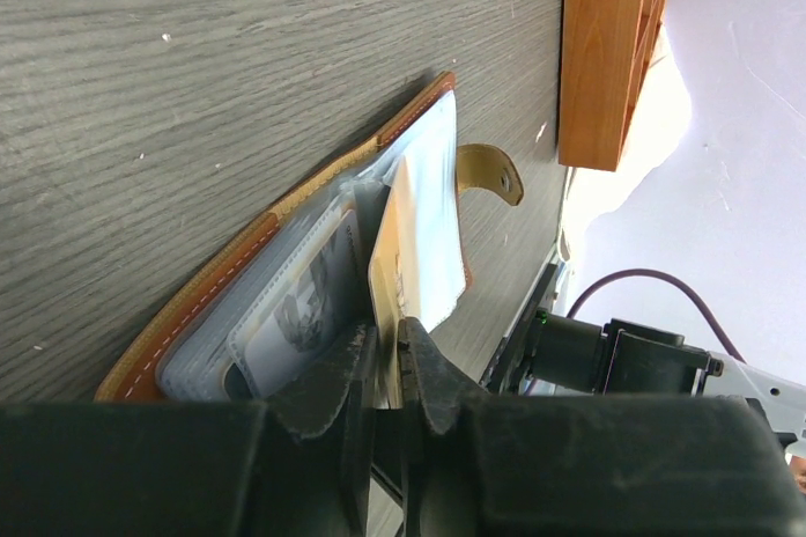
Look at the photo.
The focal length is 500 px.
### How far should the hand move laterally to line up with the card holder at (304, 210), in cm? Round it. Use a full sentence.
Measured left/right from the fingertips, the card holder at (304, 210) sits 2 cm left.

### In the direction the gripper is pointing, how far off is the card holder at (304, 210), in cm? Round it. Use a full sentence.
The remaining forward travel before the fingers are even with the card holder at (304, 210) is 1 cm.

